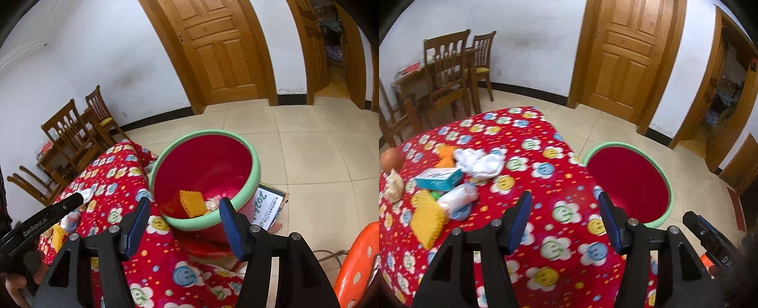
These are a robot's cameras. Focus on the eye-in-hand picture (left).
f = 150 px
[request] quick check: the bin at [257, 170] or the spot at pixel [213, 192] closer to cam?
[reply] Between the spot at pixel [213, 192] and the bin at [257, 170], the nearer to the camera turns out to be the bin at [257, 170].
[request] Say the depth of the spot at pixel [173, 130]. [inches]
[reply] The range from the camera to the spot at pixel [173, 130] is 65.2 in.
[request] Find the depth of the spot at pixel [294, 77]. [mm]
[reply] In camera coordinates, the spot at pixel [294, 77] has a depth of 941 mm.
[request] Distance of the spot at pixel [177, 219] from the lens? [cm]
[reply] The distance between the lens and the spot at pixel [177, 219] is 22.2 cm.
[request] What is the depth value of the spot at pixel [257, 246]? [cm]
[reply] The spot at pixel [257, 246] sits 5.8 cm from the camera.
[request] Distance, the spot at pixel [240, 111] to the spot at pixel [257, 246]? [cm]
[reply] The segment joining the spot at pixel [240, 111] and the spot at pixel [257, 246] has a length of 157.1 cm.
